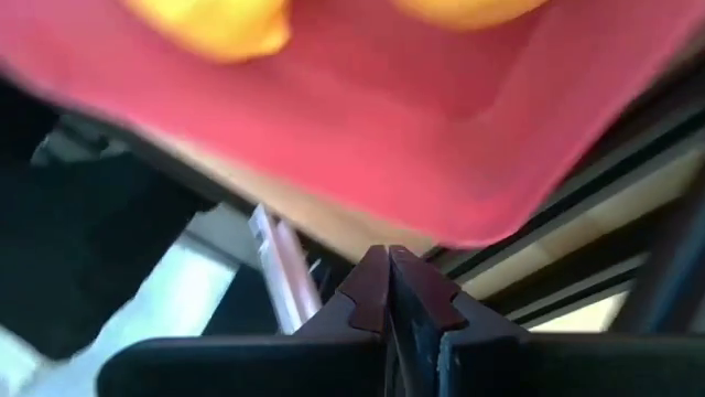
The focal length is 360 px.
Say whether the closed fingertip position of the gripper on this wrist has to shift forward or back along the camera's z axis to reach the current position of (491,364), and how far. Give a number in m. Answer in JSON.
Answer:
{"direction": "back", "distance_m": 0.066}

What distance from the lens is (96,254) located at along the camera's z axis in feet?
1.95

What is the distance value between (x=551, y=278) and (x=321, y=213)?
0.14 meters

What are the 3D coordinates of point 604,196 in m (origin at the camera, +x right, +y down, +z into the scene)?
(0.112, -0.001, 0.161)

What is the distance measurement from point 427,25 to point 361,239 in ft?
0.45

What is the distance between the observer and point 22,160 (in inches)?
22.86

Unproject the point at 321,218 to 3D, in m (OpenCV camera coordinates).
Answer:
(-0.025, 0.013, 0.234)

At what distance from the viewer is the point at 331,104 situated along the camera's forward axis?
0.558ft

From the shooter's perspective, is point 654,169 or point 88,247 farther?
point 88,247

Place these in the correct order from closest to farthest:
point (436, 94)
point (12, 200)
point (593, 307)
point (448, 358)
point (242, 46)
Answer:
point (448, 358) → point (242, 46) → point (436, 94) → point (593, 307) → point (12, 200)

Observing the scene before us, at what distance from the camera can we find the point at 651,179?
0.15 metres

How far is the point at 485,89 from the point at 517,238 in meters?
0.08

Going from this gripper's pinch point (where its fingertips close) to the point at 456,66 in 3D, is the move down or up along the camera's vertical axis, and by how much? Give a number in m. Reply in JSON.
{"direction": "up", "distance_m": 0.073}

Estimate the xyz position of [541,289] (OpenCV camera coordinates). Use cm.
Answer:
(10.6, 5.3, 20.6)

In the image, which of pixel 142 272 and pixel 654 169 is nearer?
pixel 654 169

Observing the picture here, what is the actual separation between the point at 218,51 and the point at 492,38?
10.4cm

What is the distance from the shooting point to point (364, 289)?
73 mm

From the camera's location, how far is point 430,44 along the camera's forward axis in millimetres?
144

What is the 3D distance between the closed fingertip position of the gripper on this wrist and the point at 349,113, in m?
0.09

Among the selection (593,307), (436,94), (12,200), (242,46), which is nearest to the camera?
(242,46)

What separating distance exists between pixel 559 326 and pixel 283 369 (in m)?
0.24

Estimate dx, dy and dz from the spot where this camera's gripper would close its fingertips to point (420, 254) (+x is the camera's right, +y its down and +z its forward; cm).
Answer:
(2.8, 1.6, 11.4)

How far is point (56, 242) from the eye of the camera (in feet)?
1.87

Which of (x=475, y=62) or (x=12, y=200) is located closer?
(x=475, y=62)

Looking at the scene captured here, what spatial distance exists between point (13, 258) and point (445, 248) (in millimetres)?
662

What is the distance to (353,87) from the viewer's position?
0.17 metres

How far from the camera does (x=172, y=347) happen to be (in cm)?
3.3
